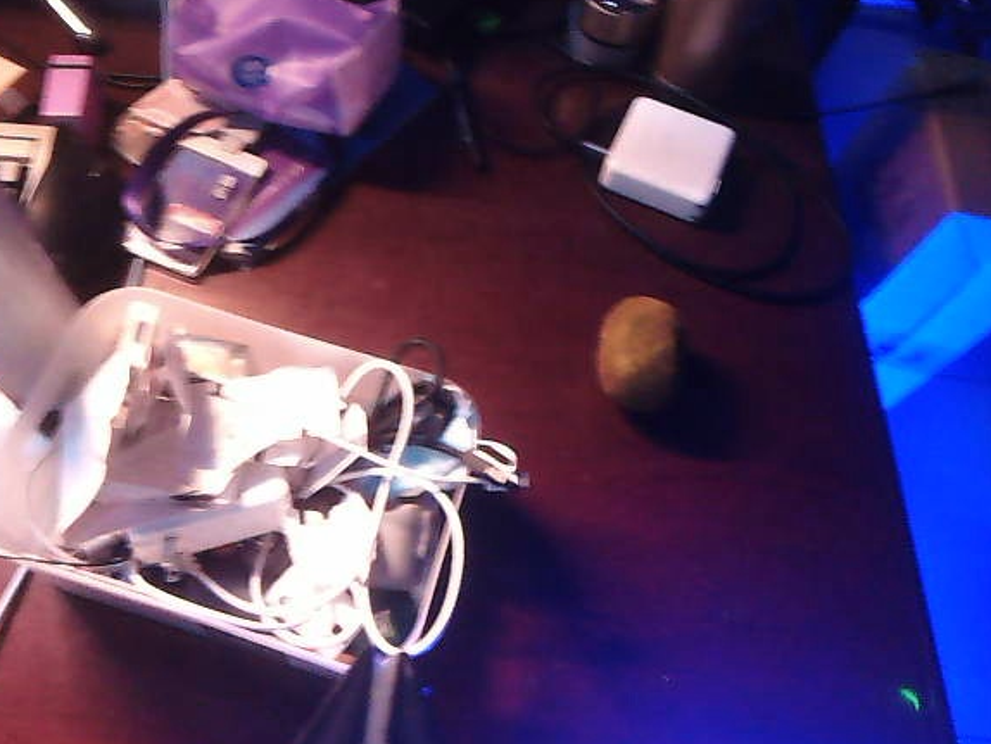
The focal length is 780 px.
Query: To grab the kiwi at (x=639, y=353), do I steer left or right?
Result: right
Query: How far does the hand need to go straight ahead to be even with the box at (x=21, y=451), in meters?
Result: ~0.256 m
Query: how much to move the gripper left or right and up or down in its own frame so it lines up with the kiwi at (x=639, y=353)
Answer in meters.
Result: 0.113 m right, 0.149 m down
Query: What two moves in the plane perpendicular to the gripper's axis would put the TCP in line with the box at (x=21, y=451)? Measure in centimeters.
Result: 21.5 cm left, 15.9 cm down
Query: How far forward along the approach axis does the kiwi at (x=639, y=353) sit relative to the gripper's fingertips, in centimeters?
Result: ~34.4 cm
